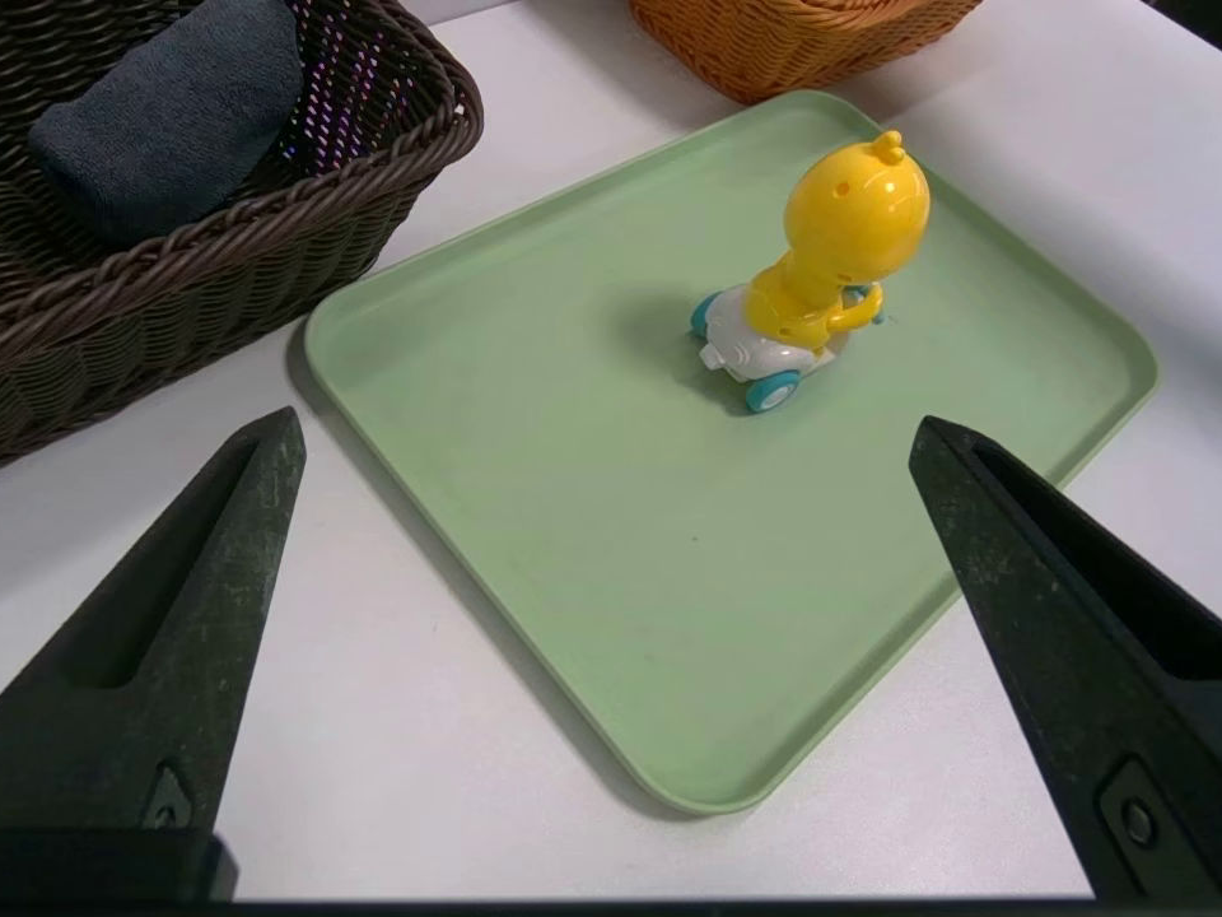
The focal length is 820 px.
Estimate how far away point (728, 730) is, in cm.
30.2
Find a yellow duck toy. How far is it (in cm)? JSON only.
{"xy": [772, 322], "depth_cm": 35.3}
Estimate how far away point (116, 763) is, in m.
0.07
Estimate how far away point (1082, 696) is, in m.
0.08
